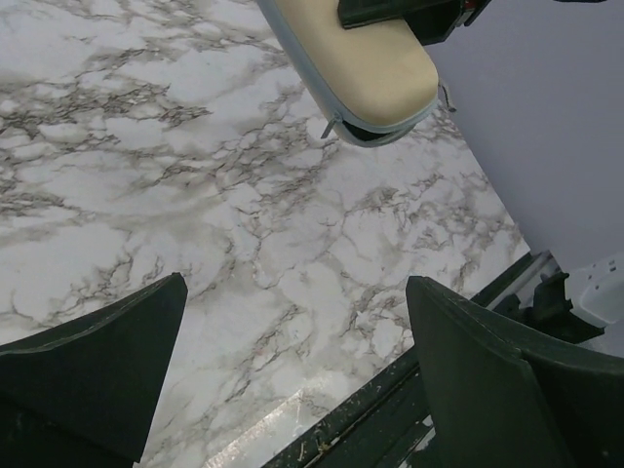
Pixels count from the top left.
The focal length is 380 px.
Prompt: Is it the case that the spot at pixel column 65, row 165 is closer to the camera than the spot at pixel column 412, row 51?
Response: No

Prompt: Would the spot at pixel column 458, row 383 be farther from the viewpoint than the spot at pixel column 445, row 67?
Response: No

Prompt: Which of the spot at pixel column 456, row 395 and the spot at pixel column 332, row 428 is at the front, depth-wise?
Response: The spot at pixel column 456, row 395

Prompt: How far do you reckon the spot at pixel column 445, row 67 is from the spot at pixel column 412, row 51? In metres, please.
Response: 0.687 metres

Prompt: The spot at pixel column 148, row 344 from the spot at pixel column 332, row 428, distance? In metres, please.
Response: 0.337 metres

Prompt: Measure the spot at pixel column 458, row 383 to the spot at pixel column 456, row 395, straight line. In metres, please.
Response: 0.004 metres

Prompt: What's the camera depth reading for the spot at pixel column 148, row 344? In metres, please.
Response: 0.114 metres

